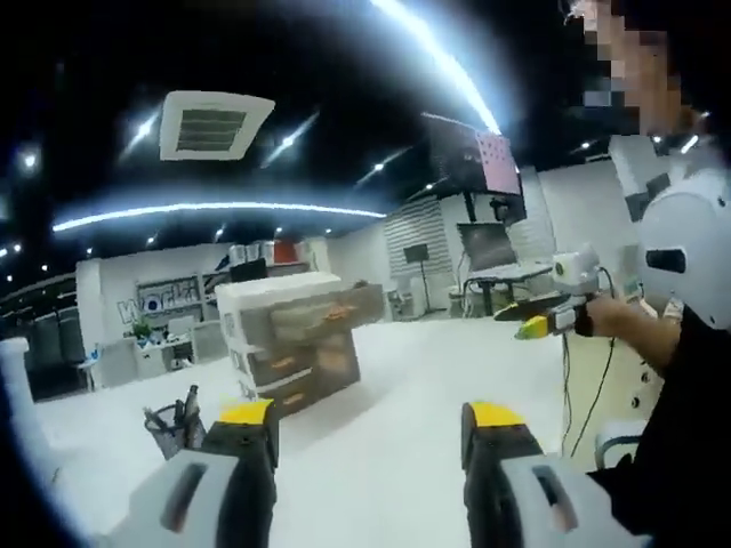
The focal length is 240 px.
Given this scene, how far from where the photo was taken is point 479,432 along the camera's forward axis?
0.258 ft

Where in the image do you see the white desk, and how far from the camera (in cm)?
(400, 377), 48.8 cm

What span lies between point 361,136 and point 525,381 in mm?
3238

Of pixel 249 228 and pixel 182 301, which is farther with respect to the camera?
pixel 249 228

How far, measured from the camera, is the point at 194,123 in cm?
120.6

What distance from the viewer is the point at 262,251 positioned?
507.3 cm

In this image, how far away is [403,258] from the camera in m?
5.595

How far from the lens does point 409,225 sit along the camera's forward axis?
214.60 inches

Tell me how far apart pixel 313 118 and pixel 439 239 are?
3745mm

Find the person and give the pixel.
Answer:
(685,377)

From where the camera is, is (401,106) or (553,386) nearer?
(553,386)

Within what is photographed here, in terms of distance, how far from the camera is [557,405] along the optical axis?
22.5cm

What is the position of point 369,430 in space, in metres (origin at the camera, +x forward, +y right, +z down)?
(0.308, -0.001, 0.205)

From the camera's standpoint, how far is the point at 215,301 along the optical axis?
14.065ft

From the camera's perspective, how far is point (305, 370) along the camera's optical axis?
407 mm

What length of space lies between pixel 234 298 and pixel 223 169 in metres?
3.226

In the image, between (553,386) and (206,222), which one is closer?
(553,386)

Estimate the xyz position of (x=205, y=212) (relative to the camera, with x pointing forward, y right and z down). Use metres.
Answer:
(3.476, -3.014, -1.405)

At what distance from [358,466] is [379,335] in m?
0.700

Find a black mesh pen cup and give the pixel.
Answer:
(171, 428)

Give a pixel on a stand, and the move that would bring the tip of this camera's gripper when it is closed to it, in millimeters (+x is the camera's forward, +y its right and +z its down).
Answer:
(424,281), offset (5178, 1214, -239)
